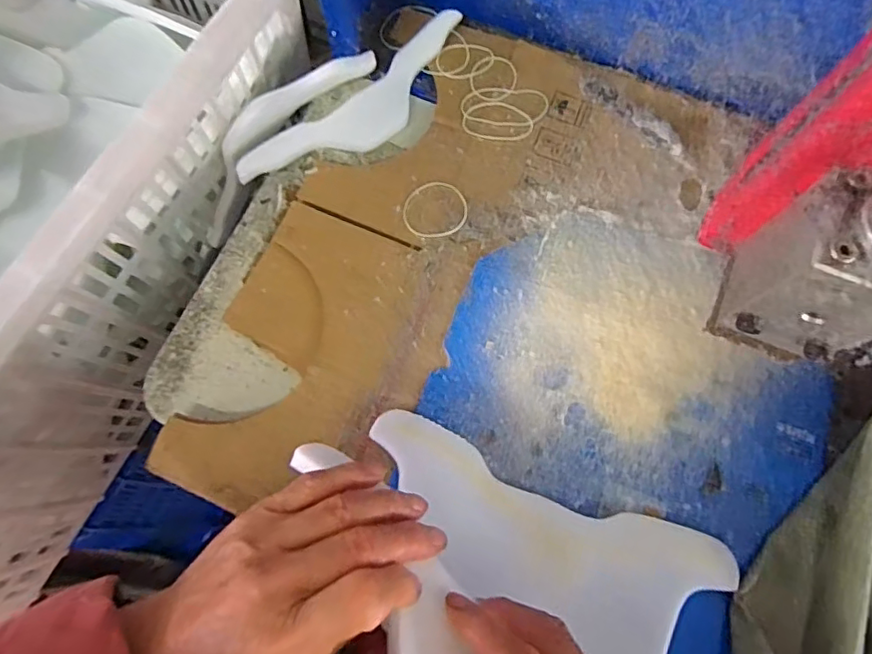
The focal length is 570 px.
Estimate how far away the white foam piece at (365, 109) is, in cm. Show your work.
Opposite edges: (239, 182), (462, 17)
Physical span ≈ 26.3 cm
Span in the image = √((462 − 239)² + (182 − 17)²) = 277 px
Depth = focal length × physical span ÷ span in the image = 570 × 26.3 ÷ 277 = 54.1 cm
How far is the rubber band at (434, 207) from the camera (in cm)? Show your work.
Opposite edges: (400, 211), (469, 211)
Physical span ≈ 6.1 cm
Span in the image = 469 − 400 = 69 px
Depth = focal length × physical span ÷ span in the image = 570 × 6.1 ÷ 69 = 50.4 cm
